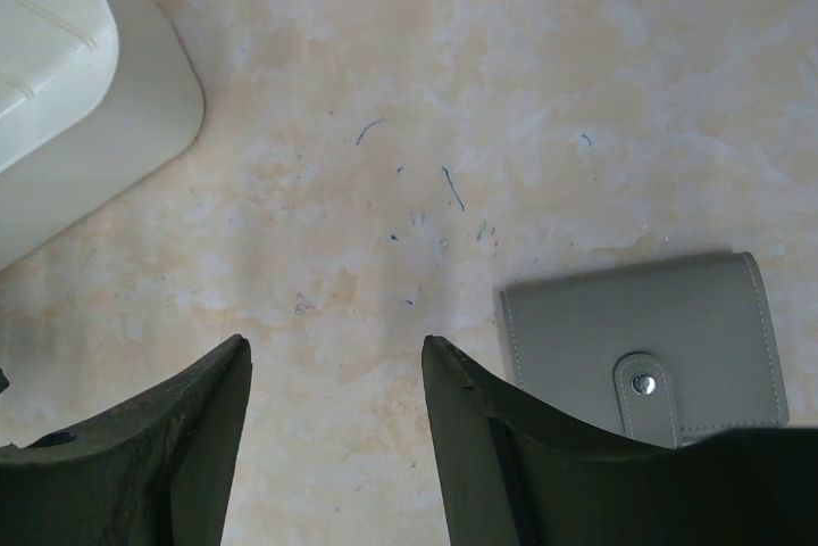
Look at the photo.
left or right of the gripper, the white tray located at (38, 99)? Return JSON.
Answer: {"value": "left"}
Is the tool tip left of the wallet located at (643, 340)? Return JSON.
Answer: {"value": true}
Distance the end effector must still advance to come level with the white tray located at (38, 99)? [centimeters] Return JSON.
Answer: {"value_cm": 21.3}
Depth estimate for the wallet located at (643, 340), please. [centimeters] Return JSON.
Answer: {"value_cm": 21.1}
